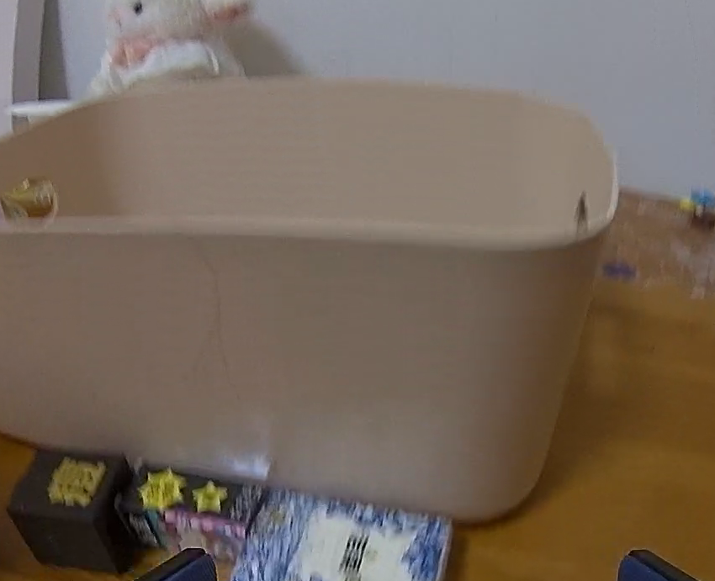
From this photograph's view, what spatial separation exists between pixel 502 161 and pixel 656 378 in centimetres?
14.0

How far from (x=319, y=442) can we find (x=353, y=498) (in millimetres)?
28

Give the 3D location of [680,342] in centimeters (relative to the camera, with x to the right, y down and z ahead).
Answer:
(18.0, 2.4, 32.2)

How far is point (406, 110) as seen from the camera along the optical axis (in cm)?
33.4

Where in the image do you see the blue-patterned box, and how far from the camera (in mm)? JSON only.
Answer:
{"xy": [346, 578], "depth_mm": 175}

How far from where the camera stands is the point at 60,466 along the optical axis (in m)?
0.210

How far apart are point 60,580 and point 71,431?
59 mm

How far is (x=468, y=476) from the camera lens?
0.193 metres

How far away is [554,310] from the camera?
162mm

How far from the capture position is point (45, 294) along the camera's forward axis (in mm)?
187

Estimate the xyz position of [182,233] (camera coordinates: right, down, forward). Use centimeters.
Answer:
(-4.5, -1.6, 16.0)

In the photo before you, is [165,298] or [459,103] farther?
[459,103]

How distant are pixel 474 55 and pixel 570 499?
1.422 feet

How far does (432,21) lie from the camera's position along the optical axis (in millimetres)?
539

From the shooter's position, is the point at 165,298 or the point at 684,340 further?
the point at 684,340

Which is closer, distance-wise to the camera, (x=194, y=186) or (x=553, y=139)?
(x=553, y=139)

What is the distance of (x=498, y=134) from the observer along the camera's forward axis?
12.76 inches

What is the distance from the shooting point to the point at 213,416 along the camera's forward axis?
0.651 ft
